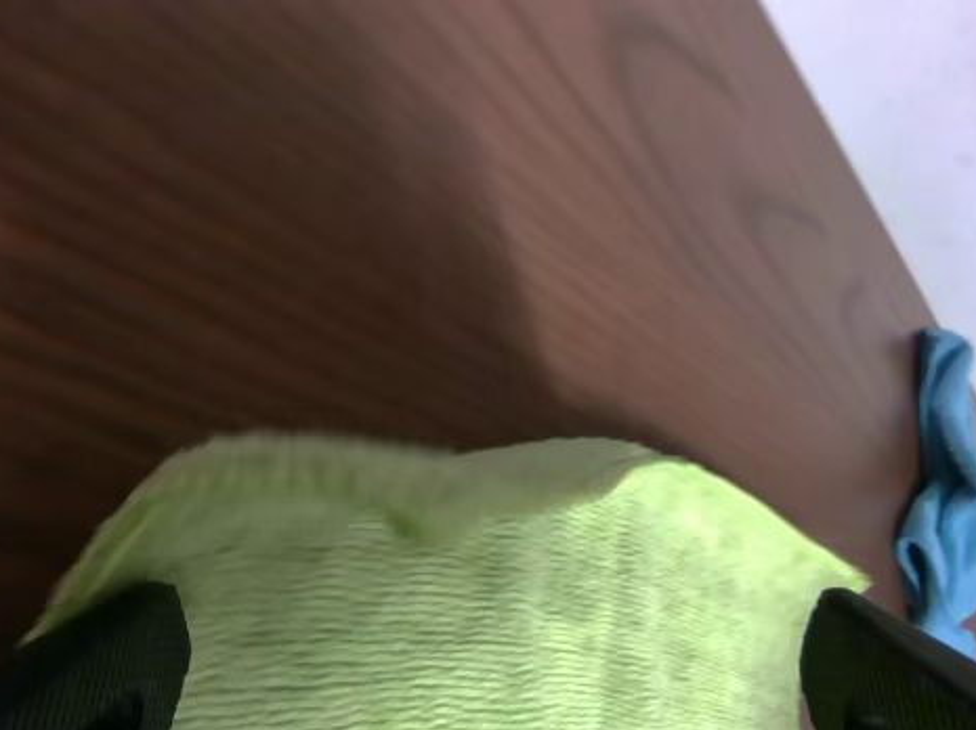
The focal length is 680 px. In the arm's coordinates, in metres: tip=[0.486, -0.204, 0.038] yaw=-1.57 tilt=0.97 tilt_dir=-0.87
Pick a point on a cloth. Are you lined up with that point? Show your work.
Cloth: at (540, 596)
Spot straight below the gripper: (298, 577)
Gap right in the image ~ 0.068 m
Gap up in the image ~ -0.013 m
Image right, in the arm's axes = (cos(yaw), sin(yaw)) = (cos(-1.57), sin(-1.57)) = (0.001, -1.000)
Image up, in the arm's axes = (-sin(yaw), cos(yaw)) = (1.000, 0.001)
Move = gap right * image right + gap up * image up = 0.068 * (0.001, -1.000) + (-0.013) * (1.000, 0.001) = (-0.013, -0.068) m
New position = tip + move = (0.486, -0.204) + (-0.013, -0.068) = (0.473, -0.272) m
Length of the move = sqrt((-0.013)**2 + (-0.068)**2) = 0.069 m
Lined up (within 0.02 m)? 0.069 >= 0.02, so no
